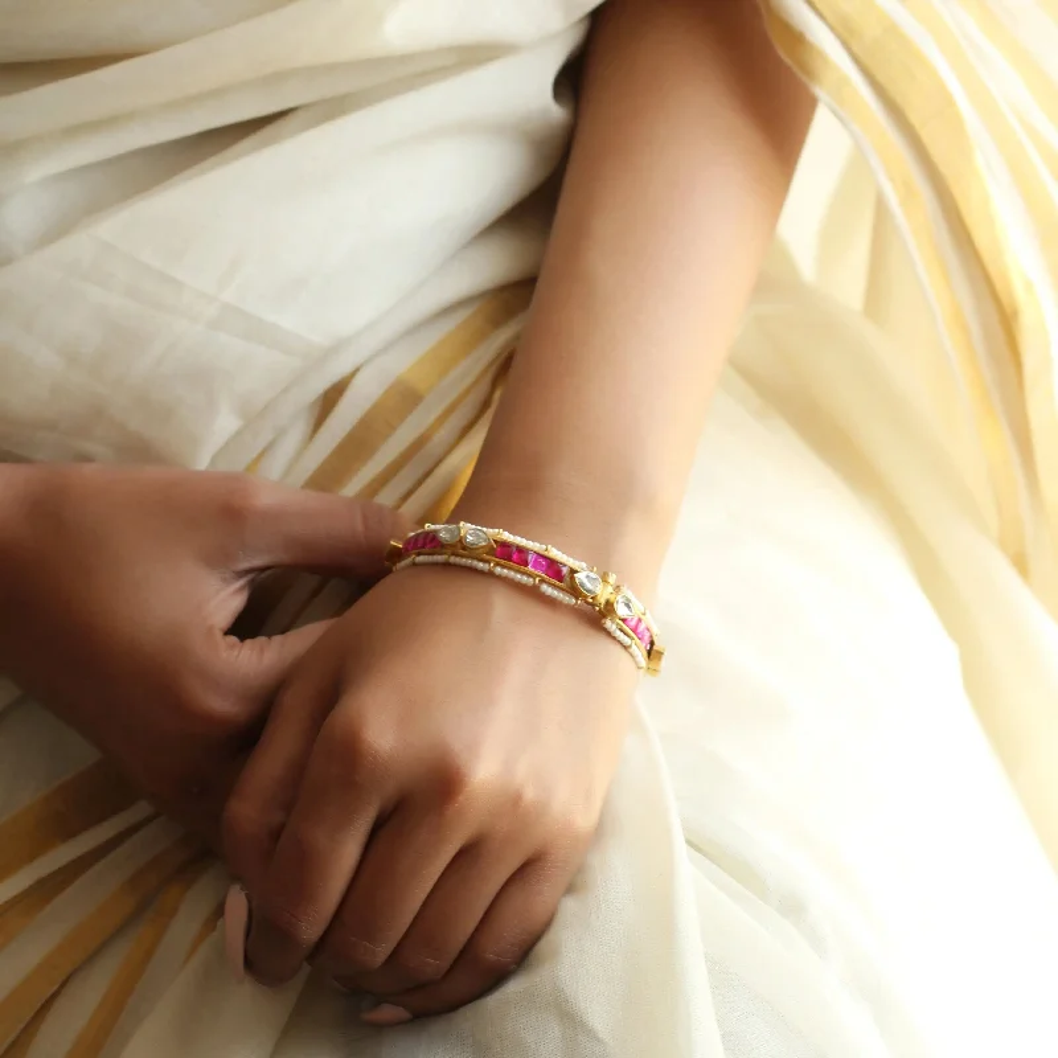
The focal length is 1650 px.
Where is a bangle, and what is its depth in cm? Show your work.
Position in the image: (537, 575)
Edge pixels: (418, 530), (656, 628)
Apparent span = √((656 - 418)² + (628 - 530)²) = 257 px
Actual span ≈ 6.1 cm
Depth = focal length · actual span / apparent span = 1650 · 6.1 / 257 = 39.2 cm
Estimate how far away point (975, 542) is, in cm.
49.5
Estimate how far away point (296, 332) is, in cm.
42.2
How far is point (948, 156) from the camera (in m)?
0.45
